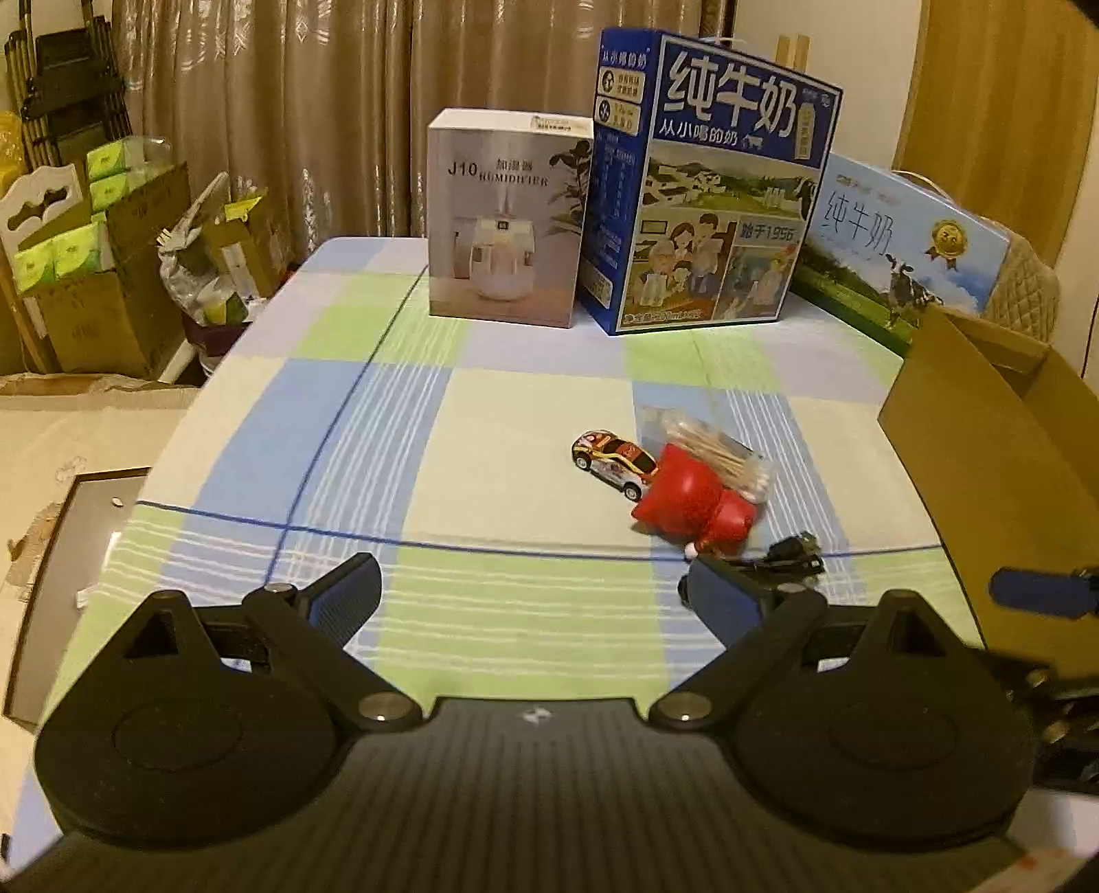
Q1. To slide the cardboard box at (246, 246) to the nearest side edge of the photo, which way should it move, left or right?
Options: left | right
A1. left

Q2. A person stands in front of the camera, facing it. Which of their hands, left or right, is farther from the cardboard box at (246, 246)?
Options: left | right
A2. left

